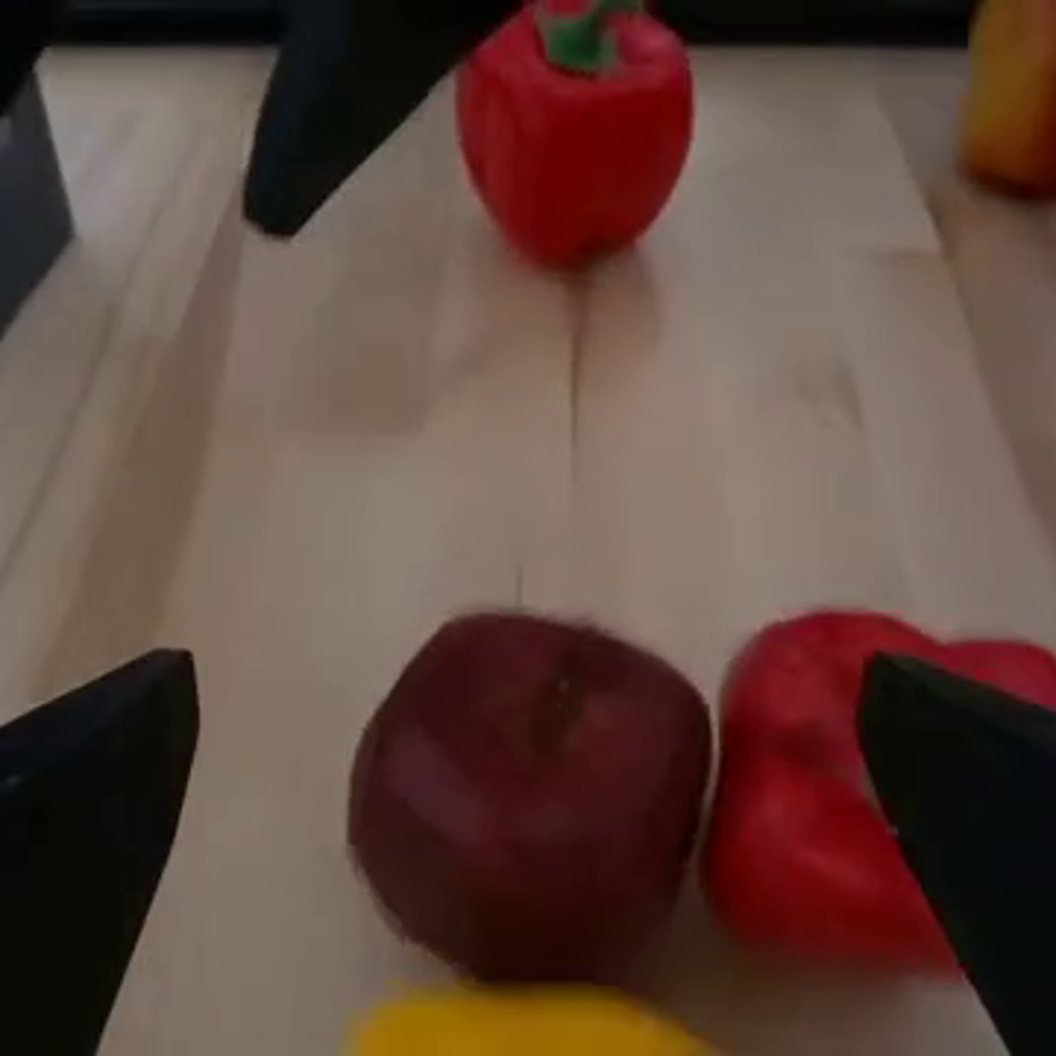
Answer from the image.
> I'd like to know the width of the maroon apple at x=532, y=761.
about 0.058 meters
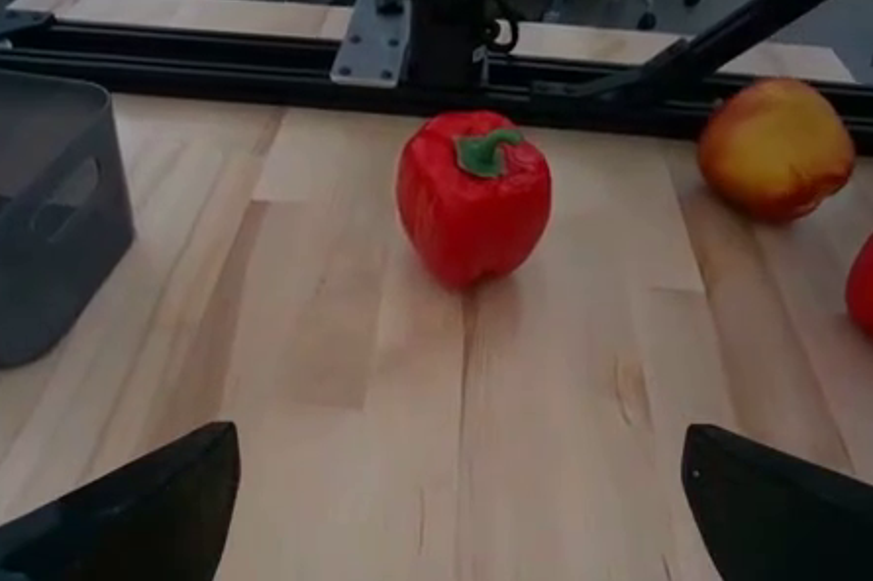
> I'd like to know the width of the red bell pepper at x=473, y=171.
about 0.078 meters
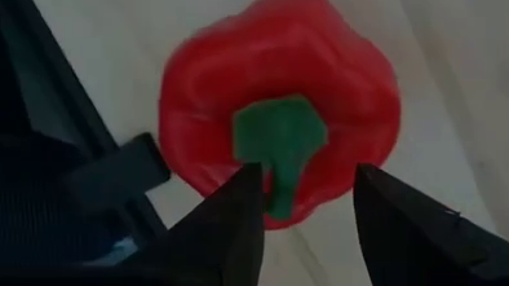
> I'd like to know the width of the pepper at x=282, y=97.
about 0.067 meters
